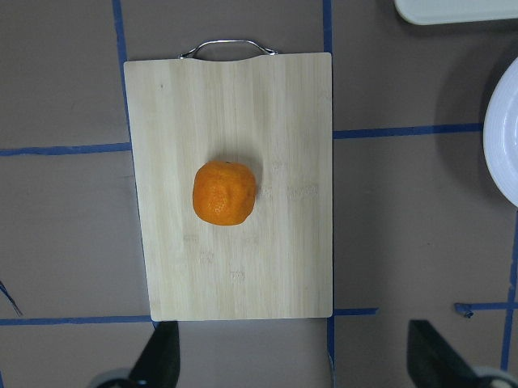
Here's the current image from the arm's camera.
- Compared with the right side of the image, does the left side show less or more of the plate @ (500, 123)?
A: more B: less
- B
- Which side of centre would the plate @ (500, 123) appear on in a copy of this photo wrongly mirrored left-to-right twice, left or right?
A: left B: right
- B
